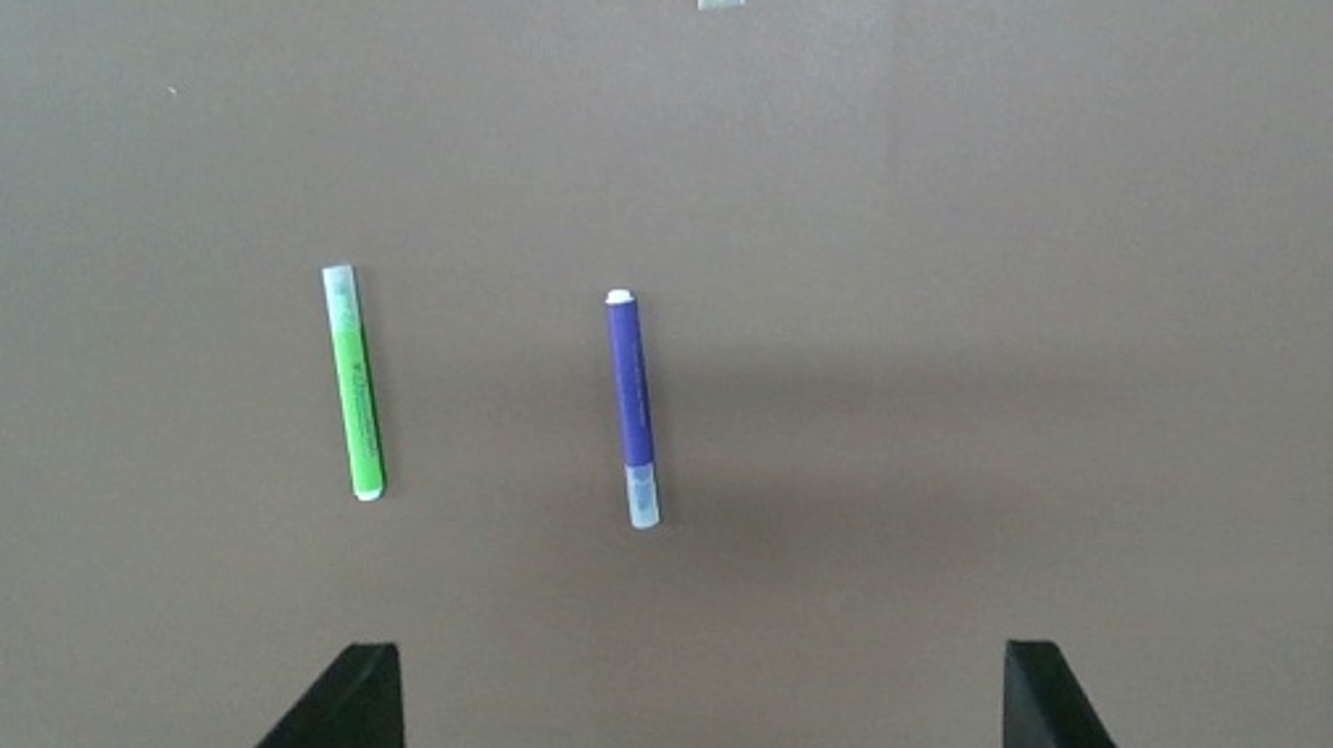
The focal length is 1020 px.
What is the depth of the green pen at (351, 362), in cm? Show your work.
Actual span ≈ 12.9 cm
Endpoints: (338, 268), (371, 497)
Span in pixels = √((371 - 338)² + (497 - 268)²) = 231 px
Distance = focal length × actual span / span in pixels = 1020 × 12.9 / 231 = 57.0 cm
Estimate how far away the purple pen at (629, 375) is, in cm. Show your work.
Actual span ≈ 13.4 cm
Endpoints: (620, 290), (646, 528)
Span in pixels = √((646 - 620)² + (528 - 290)²) = 239 px
Distance = focal length × actual span / span in pixels = 1020 × 13.4 / 239 = 57.2 cm
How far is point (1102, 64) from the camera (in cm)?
53.5
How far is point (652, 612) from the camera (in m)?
0.581
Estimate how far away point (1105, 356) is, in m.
0.555
